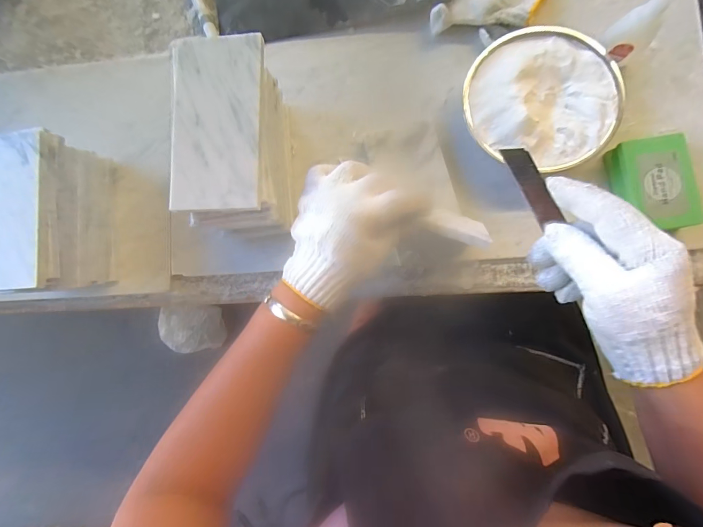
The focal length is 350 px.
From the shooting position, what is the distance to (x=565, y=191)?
0.867 feet

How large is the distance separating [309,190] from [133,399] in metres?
1.45

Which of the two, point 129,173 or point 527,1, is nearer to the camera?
point 527,1

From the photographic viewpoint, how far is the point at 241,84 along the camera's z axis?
301 millimetres

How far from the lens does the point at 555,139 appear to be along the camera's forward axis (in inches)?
14.08

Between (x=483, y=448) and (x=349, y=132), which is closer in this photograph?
(x=483, y=448)

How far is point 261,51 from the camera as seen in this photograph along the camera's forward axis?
303 mm

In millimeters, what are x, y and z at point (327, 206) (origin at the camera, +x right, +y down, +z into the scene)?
(-20, -46, 285)

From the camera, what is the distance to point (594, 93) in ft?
1.18

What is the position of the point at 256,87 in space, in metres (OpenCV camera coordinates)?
(-0.081, -0.149, 0.302)

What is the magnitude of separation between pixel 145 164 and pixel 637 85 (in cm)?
57.1

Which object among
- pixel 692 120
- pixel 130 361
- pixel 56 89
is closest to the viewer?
pixel 692 120

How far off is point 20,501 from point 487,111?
1.66 m

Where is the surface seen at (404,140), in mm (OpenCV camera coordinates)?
(58, -136, 397)

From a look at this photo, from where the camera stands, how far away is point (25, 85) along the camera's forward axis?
0.46 metres

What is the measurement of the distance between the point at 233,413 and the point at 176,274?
0.658ft

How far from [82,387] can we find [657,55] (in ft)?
5.68

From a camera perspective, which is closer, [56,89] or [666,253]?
[666,253]

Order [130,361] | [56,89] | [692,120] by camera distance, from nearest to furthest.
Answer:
[692,120], [56,89], [130,361]

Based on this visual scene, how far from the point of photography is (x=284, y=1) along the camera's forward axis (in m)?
0.42

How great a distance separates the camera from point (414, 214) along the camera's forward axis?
0.30m

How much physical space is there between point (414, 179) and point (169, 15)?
1.262 ft

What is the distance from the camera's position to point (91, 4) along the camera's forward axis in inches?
18.47
